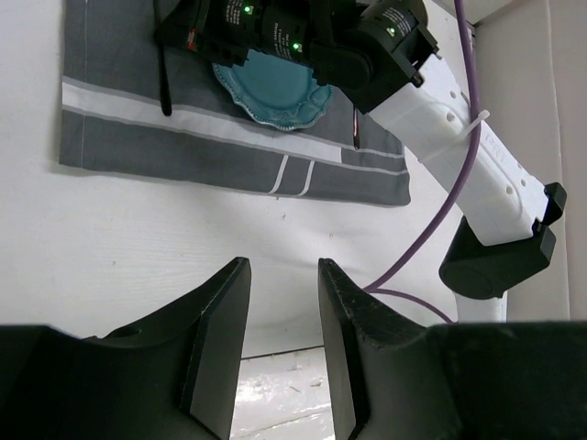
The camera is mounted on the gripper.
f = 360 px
distance from camera to the spot at pixel (347, 284) in cm?
=> 10.9
Depth ordering question: the spot at pixel (561, 134) in front of the spot at pixel (387, 32) relative to the camera? True or false?
=> False
Tell me the distance from the camera to the spot at pixel (233, 247). Report lengths in cm.
=> 45.1
camera to the spot at pixel (453, 212) longer than camera to the spot at pixel (503, 40)? True or false?
=> False
